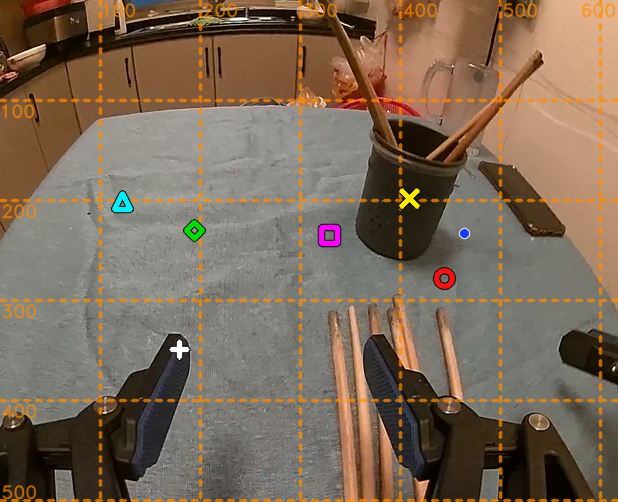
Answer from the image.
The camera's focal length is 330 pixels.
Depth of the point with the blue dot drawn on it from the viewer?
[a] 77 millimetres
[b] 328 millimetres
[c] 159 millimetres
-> b
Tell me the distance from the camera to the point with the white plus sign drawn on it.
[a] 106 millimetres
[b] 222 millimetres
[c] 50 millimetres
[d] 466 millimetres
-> a
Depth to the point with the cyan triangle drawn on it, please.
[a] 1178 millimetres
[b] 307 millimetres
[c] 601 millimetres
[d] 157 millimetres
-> b
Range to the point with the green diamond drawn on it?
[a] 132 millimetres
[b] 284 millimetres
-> b
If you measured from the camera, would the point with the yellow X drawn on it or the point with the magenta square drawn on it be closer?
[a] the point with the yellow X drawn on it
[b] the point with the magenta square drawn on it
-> a
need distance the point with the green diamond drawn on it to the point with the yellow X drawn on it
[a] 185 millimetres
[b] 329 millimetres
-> a
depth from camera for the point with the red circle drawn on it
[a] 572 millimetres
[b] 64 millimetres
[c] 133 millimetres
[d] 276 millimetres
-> d
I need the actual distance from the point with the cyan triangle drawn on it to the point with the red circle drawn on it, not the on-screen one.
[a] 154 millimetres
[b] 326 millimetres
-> b
